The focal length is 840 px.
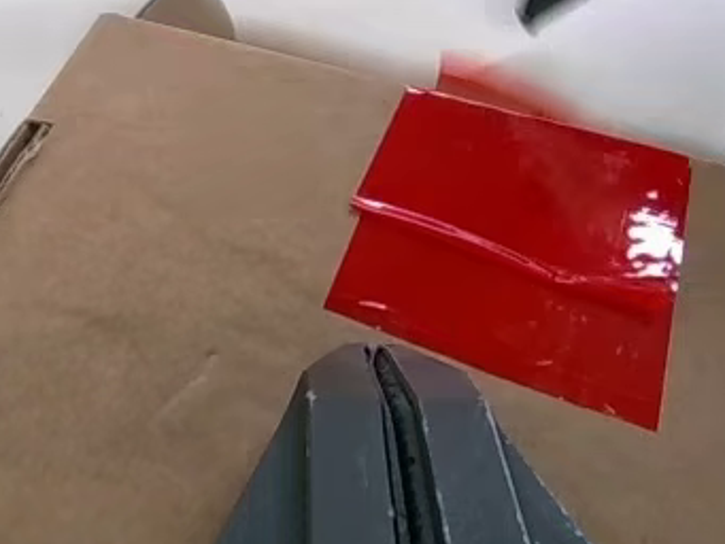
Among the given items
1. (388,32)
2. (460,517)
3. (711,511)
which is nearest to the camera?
(460,517)

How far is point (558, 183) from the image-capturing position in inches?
5.06

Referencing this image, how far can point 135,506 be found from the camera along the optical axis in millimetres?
92

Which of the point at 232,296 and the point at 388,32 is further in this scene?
the point at 388,32

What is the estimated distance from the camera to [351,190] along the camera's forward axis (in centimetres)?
12.3

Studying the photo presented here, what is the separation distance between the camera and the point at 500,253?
0.120m

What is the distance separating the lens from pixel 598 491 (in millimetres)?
99

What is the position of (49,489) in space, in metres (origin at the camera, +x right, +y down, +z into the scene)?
(-0.036, 0.025, 0.092)

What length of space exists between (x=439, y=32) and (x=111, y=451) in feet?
0.525

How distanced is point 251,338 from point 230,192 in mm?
25

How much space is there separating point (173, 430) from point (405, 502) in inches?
1.60

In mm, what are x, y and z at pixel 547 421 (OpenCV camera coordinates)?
(23, 19, 104)

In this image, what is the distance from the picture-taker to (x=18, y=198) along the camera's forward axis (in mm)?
115

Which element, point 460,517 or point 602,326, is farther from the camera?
point 602,326

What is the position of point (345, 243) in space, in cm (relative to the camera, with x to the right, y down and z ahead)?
(-0.2, -0.4, 11.8)

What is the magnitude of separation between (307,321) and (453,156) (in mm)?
38

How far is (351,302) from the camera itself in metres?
0.112

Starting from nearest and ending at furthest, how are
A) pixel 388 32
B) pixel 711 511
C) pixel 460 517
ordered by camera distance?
pixel 460 517
pixel 711 511
pixel 388 32

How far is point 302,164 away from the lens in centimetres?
12.5

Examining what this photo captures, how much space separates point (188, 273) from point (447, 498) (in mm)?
58

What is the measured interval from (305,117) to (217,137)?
14mm

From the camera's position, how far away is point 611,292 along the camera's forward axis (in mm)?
117
